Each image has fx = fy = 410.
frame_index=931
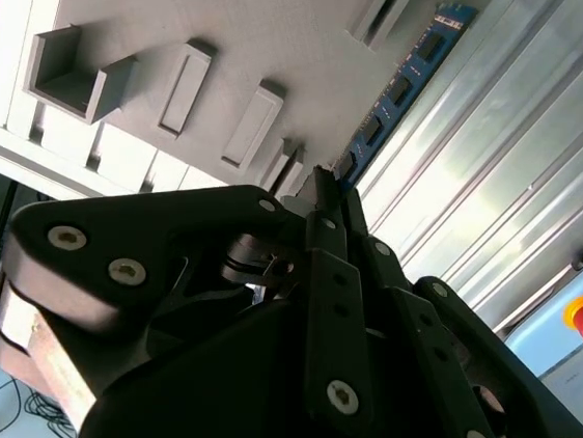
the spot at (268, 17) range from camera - 23cm
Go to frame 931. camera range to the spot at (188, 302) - 10cm
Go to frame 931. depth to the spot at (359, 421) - 6cm
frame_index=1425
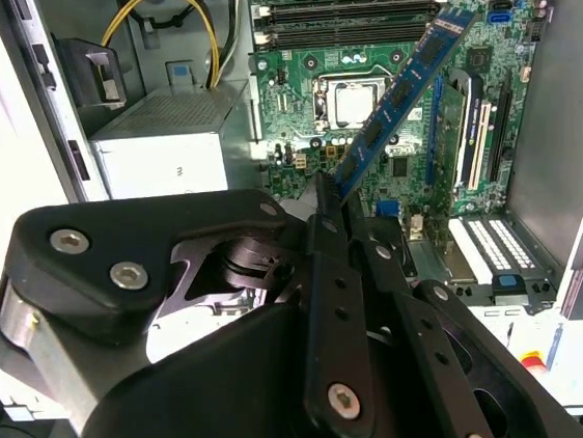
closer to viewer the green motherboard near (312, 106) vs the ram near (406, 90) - the ram
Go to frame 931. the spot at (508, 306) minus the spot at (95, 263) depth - 27cm
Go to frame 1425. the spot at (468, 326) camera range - 11cm
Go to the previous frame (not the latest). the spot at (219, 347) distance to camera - 7cm
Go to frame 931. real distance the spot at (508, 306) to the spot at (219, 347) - 34cm
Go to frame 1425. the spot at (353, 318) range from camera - 9cm
